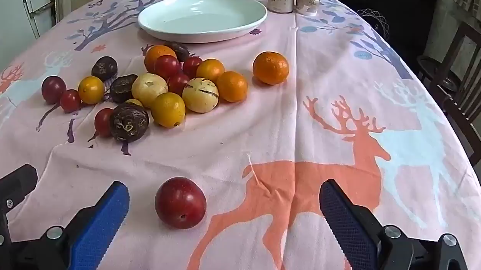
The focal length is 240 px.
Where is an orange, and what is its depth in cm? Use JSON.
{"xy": [270, 66], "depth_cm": 28.1}
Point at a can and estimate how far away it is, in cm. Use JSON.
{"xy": [280, 0], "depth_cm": 49.0}
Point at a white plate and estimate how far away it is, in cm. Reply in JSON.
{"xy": [201, 18], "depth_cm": 46.6}
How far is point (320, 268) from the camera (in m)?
0.137
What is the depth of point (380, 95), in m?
0.281
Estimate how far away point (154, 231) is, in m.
0.165
